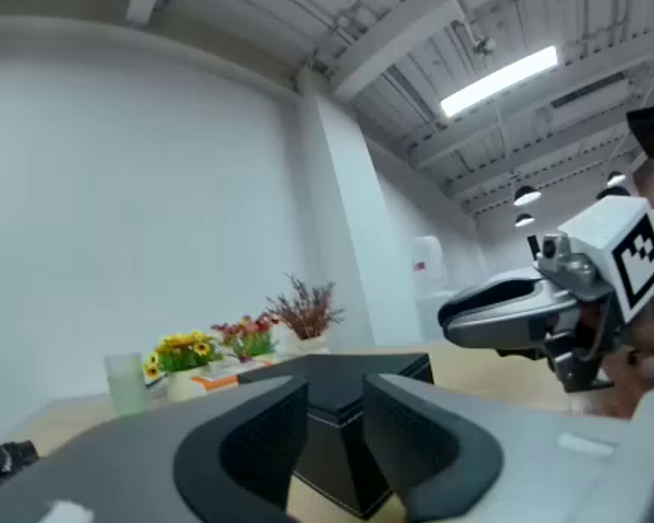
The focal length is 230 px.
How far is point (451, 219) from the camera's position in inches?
142.17

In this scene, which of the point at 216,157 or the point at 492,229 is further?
the point at 492,229

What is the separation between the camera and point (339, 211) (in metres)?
1.300

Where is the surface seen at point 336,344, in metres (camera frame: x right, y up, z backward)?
(0.056, -0.492, -1.292)

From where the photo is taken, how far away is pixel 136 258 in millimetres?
744

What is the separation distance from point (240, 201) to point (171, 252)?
440 mm

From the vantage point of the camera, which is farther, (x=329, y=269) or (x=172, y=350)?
(x=329, y=269)

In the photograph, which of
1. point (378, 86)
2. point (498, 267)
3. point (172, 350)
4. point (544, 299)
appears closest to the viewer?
point (544, 299)

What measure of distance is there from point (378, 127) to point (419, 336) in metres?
2.422

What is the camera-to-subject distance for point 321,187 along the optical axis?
1.410m

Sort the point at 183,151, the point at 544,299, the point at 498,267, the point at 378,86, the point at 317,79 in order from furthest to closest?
the point at 498,267 → the point at 378,86 → the point at 317,79 → the point at 183,151 → the point at 544,299

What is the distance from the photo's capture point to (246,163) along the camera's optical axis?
47.58 inches

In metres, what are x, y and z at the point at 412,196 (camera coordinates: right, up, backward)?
(1.058, 0.819, -2.685)

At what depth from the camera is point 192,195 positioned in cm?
95.8

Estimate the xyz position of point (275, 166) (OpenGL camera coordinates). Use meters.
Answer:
(-0.324, 0.590, -1.344)

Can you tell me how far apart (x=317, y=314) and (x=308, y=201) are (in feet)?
3.062

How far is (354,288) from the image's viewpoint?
1218mm

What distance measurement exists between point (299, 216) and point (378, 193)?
64.1 cm

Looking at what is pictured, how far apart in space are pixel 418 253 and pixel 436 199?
88.44 inches

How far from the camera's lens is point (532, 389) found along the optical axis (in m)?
0.227

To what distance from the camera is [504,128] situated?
2.489m

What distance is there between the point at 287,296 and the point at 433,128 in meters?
2.934

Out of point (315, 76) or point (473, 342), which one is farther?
point (315, 76)
